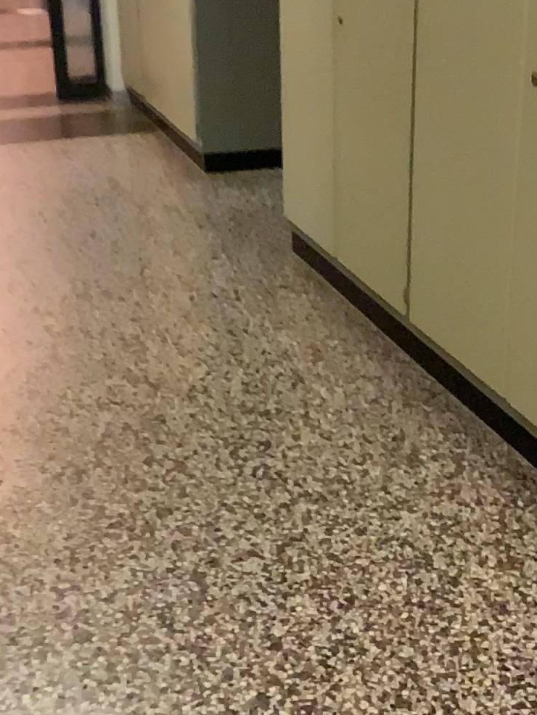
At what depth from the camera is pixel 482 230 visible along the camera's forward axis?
2.91 metres

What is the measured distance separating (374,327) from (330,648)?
5.36ft

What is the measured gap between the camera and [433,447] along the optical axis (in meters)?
3.01

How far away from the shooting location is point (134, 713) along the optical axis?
213cm

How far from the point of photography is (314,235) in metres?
4.22

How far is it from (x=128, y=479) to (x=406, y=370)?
97cm

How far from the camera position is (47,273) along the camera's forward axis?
437 cm

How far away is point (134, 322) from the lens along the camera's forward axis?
390 centimetres

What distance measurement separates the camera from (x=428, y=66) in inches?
121

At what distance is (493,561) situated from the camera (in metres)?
2.54

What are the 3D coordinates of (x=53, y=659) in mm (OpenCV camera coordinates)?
(-424, 594, 2281)

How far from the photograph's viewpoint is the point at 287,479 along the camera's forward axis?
2.89 m

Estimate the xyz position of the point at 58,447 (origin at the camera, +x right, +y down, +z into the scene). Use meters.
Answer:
(-0.56, 0.24, 3.09)

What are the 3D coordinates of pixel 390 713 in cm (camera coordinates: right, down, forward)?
(22, 64, 211)
